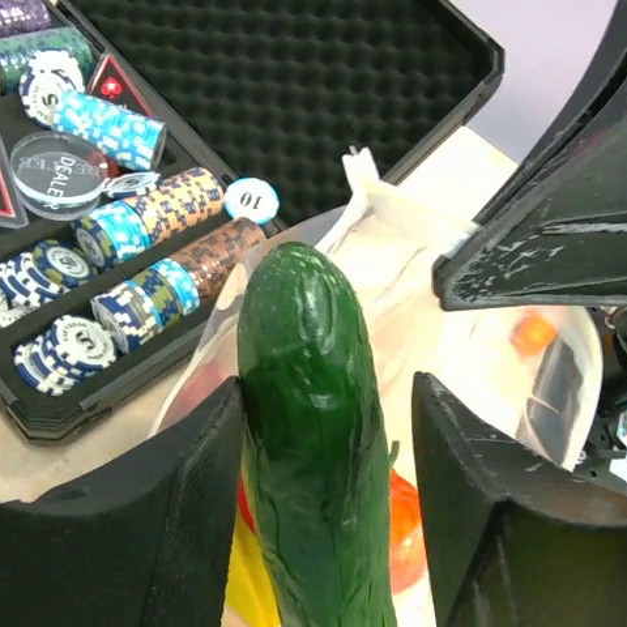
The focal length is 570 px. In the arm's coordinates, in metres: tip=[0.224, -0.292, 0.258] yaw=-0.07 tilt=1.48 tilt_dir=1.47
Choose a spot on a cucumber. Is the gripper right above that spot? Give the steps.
Cucumber: pixel (316, 444)
Where the gripper would land: (331, 387)
Gap right in the picture ≈ -0.007 m
Gap up in the picture ≈ -0.020 m
Picture right, in the arm's axes = (cos(yaw), sin(yaw)) = (cos(-0.07), sin(-0.07)) = (0.998, -0.070)
Picture up, in the arm's axes = (-sin(yaw), cos(yaw)) = (0.070, 0.998)
Move = gap right × picture right + gap up × picture up = -0.007 × (0.998, -0.070) + (-0.020) × (0.070, 0.998) = (-0.008, -0.019) m
Target = tip + move = (0.224, -0.292) + (-0.008, -0.019) = (0.216, -0.311) m
Distance to move = √((-0.008)² + (-0.019)²) = 0.021 m
Lined up (within 0.02 m)? 0.021 ≥ 0.02, so no
